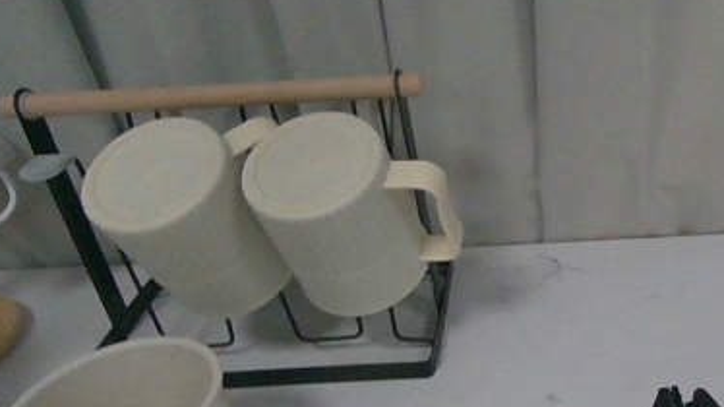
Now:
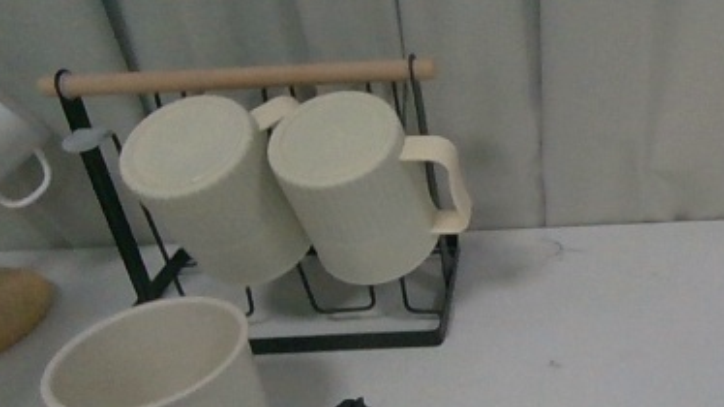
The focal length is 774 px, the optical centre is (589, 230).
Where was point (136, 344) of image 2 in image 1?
[102, 390]
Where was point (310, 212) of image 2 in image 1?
[289, 243]
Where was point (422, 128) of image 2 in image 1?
[410, 148]
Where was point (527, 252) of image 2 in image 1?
[524, 271]
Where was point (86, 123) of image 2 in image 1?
[50, 145]
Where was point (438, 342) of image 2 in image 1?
[429, 373]
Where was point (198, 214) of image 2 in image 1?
[167, 247]
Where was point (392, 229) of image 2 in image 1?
[377, 260]
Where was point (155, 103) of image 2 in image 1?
[127, 121]
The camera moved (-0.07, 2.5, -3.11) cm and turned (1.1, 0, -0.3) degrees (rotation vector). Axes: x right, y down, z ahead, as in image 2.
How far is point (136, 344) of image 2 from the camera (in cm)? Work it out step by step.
Same point in image 1: (102, 390)
Lens distortion: small
Corrected for the turn = (102, 390) rotated by (-1.1, 0, 0.3) degrees = (99, 403)
Parallax in y = 403 - 344 = 59 px
Pixels from centre = 403 - 230 = 173 px
Depth = (focal length * move down - pixels from centre * move ahead) / parallax = (774 * 2.5 - 173 * (-3.11)) / 59 = (1935 - (-538.03)) / 59 = 2473.03 / 59 = 41.9 cm
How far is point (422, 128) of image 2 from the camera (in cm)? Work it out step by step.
Same point in image 1: (410, 148)
Lens distortion: small
Corrected for the turn = (410, 148) rotated by (-1.1, 0, 0.3) degrees = (411, 162)
Parallax in y = 162 - 128 = 34 px
Pixels from centre = 162 - 230 = -68 px
Depth = (focal length * move down - pixels from centre * move ahead) / parallax = (774 * 2.5 - (-68) * (-3.11)) / 34 = (1935 - 211.48) / 34 = 1723.52 / 34 = 50.7 cm
